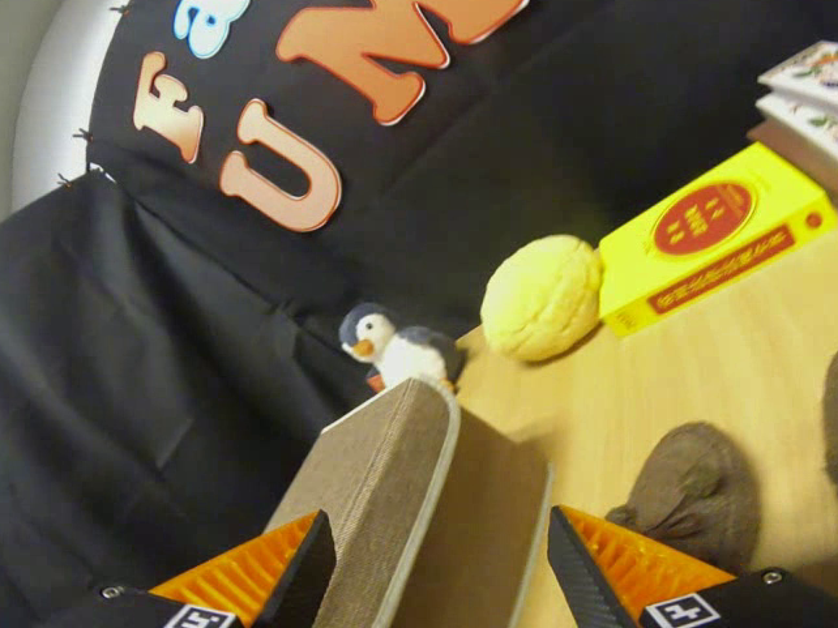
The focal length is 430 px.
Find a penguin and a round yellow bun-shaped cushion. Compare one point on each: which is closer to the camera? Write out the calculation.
Penguin: pixel (411, 353), depth ≈ 67.9 cm
Round yellow bun-shaped cushion: pixel (539, 310), depth ≈ 47.0 cm
Comparison: 47.0 < 67.9
Closer to the camera: round yellow bun-shaped cushion
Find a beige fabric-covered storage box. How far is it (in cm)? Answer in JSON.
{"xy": [430, 486], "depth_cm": 27.0}
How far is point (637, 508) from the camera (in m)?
0.20
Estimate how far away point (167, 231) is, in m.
1.06
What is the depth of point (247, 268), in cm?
109.1
